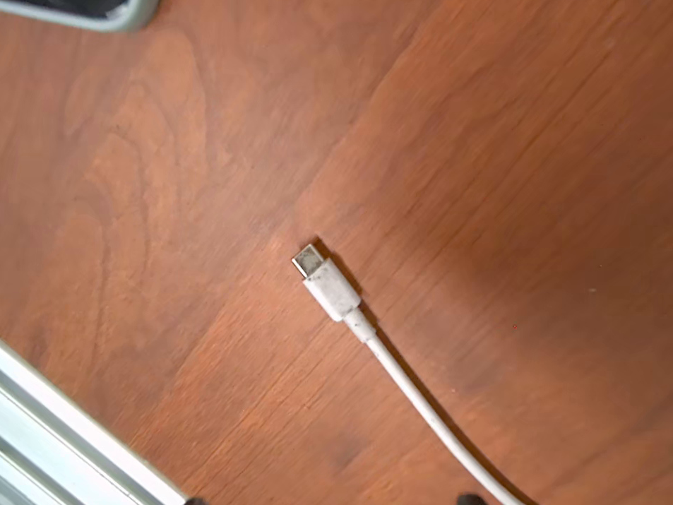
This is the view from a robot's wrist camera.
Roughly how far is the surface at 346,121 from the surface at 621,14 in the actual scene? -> approx. 70 millimetres
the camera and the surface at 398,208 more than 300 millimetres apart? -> nope
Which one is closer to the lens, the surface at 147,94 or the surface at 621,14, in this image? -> the surface at 621,14
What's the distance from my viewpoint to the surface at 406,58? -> approx. 123 millimetres
